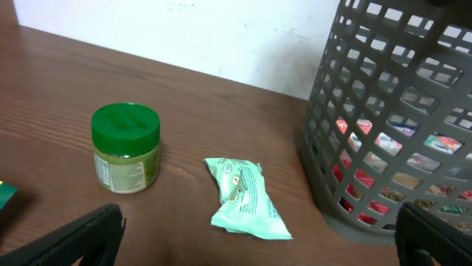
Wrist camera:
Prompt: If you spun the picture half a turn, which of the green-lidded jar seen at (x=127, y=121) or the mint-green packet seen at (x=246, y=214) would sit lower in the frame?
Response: The green-lidded jar.

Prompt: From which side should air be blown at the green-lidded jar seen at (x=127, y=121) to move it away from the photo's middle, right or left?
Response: Right.

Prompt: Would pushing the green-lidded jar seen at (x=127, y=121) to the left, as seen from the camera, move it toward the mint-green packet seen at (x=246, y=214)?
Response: No.

